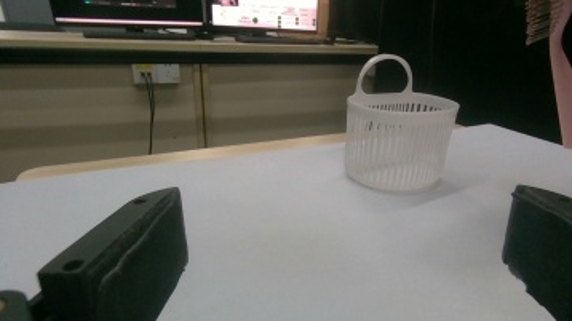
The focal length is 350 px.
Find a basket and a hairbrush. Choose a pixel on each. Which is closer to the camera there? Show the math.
Basket: at (401, 138), depth ≈ 36.4 cm
Hairbrush: at (568, 75), depth ≈ 30.3 cm
Comparison: 30.3 < 36.4
Closer: hairbrush
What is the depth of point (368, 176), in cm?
39.9
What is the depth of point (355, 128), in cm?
38.8
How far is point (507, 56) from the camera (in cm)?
103.5
